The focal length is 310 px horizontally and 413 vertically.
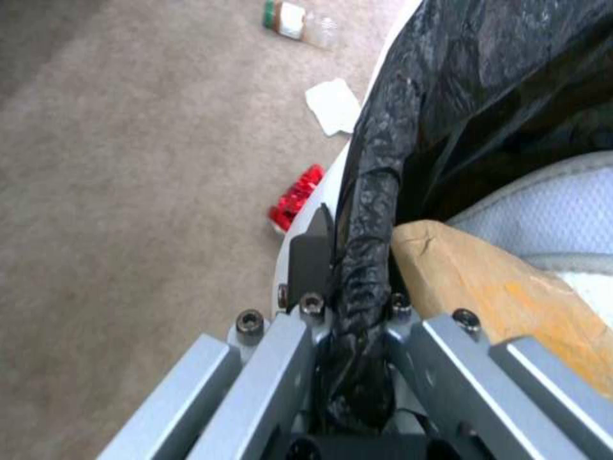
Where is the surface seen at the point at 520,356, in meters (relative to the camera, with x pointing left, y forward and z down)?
(-0.052, 0.075, 0.023)

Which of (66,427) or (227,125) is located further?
(227,125)

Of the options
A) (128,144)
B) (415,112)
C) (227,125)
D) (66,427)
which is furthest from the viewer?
(227,125)

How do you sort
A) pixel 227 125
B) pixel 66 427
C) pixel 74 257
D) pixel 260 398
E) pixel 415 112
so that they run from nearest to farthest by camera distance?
pixel 260 398 → pixel 415 112 → pixel 66 427 → pixel 74 257 → pixel 227 125

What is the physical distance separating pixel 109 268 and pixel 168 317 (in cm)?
9.8

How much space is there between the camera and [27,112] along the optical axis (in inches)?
18.86

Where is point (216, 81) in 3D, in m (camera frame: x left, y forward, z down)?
(0.177, 0.617, -0.220)

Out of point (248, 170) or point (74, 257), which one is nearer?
point (74, 257)

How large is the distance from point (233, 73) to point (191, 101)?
4.06 inches

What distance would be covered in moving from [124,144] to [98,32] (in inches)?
7.97

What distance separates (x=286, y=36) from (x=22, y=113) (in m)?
0.506

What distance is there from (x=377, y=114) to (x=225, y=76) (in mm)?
583

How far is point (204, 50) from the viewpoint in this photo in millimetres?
638

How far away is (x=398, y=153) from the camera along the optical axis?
0.359 feet

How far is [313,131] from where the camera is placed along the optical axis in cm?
64.2

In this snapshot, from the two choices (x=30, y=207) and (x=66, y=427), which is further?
(x=30, y=207)

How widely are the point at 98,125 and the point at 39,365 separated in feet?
0.937

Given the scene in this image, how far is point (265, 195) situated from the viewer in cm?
55.1

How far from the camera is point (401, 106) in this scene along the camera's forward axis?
112mm

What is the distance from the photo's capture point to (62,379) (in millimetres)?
370

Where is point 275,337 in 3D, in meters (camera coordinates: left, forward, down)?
(0.008, 0.083, 0.022)

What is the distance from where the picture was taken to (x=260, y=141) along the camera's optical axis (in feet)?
1.947

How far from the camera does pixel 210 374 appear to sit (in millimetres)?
74
